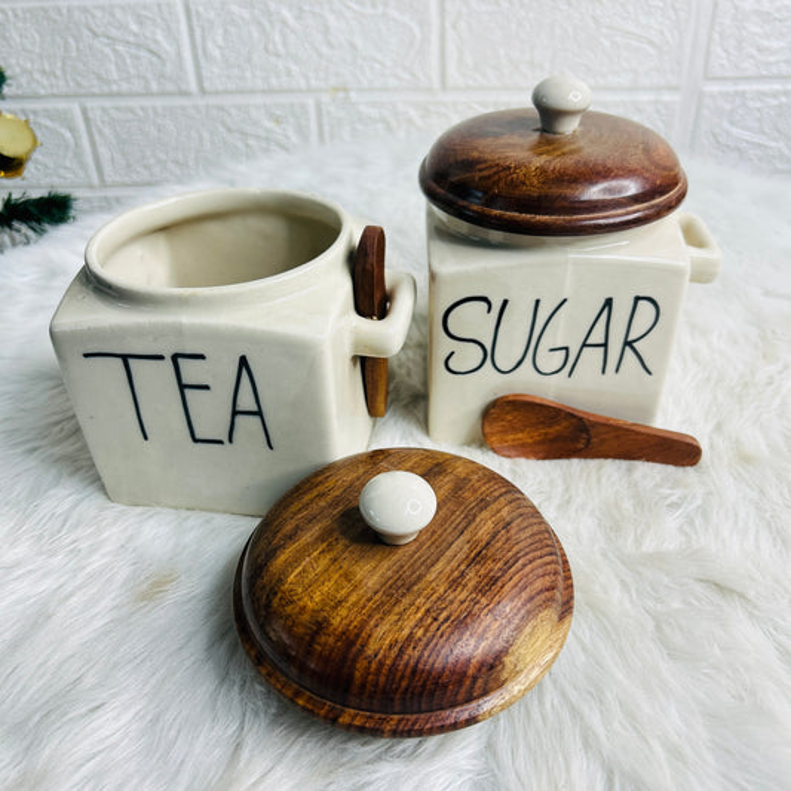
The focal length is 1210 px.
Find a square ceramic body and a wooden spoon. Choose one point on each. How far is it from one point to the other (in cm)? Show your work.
Square ceramic body: pixel (220, 348), depth: about 39.7 cm
Wooden spoon: pixel (578, 434), depth: about 45.2 cm
Offset across the image: about 13.0 cm
Depth offset = 45.2 - 39.7 = 5.5 cm
Straight-line distance = sqrt(offset across the image^2 + depth offset^2) = sqrt(13.0^2 + 5.5^2) = 14.1 cm
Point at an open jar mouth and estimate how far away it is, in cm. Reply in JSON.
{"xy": [214, 242], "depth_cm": 47.1}
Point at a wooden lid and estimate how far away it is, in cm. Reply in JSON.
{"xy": [404, 600], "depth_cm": 35.7}
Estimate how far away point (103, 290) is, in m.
0.405
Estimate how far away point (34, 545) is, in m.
0.427
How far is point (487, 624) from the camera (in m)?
0.354
